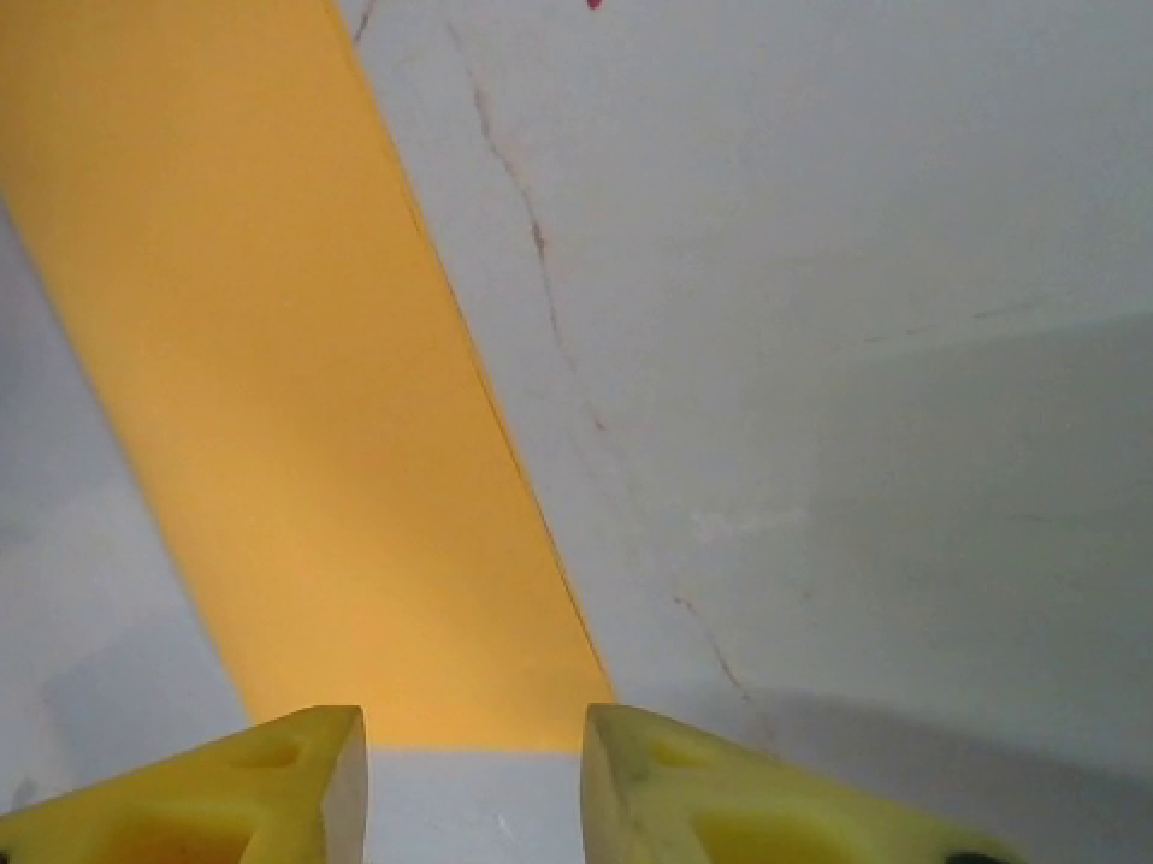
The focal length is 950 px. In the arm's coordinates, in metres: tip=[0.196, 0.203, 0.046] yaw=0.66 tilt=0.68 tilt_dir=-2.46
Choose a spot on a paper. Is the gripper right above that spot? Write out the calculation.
Paper: at (253, 318)
Where the gripper would land: (653, 582)
Gap right in the image: about -0.073 m
Gap up in the image: about 0.017 m
Image right, in the arm's axes = (cos(yaw), sin(yaw)) = (cos(0.66), sin(0.66)) = (0.790, 0.613)
Image up, in the arm's axes = (-sin(yaw), cos(yaw)) = (-0.613, 0.790)
Move = gap right * image right + gap up * image up = -0.073 * (0.790, 0.613) + 0.017 * (-0.613, 0.790) = (-0.068, -0.031) m
Goal = tip + move = (0.196, 0.203) + (-0.068, -0.031) = (0.128, 0.172) m
Length of the move = sqrt((-0.068)^2 + (-0.031)^2) = 0.075 m
Lined up (within 0.02 m)? 0.075 >= 0.02, so no
